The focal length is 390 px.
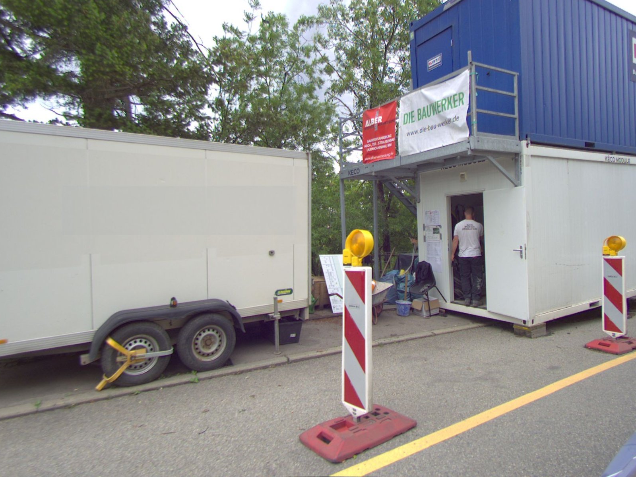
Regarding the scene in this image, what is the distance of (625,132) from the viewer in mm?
7510

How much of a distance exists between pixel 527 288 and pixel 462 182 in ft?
7.06

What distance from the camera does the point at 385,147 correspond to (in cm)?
720

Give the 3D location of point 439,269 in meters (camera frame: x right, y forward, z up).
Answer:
(2.42, 7.74, -0.60)

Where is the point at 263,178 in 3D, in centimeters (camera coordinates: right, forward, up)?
(-68, 497, 73)

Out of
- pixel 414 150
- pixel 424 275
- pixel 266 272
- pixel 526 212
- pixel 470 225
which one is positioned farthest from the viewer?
pixel 424 275

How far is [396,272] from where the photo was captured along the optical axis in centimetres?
875

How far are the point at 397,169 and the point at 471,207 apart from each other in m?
1.60

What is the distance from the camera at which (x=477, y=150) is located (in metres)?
5.45

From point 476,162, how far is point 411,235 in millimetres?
2187

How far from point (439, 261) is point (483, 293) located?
104 centimetres

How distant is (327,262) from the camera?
781 centimetres

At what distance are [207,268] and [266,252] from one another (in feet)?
2.53

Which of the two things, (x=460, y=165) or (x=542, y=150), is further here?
(x=460, y=165)

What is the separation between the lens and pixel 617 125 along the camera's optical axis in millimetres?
7352

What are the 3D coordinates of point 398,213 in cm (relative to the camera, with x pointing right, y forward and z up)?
(284, 1387, 86)

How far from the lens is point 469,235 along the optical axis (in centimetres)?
700

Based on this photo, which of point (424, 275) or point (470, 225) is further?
point (424, 275)

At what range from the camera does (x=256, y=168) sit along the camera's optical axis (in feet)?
16.2

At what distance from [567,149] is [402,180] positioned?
2859mm

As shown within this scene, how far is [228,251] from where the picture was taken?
189 inches

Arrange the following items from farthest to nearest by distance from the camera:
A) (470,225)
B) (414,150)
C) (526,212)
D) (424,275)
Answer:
(424,275) > (470,225) > (414,150) > (526,212)
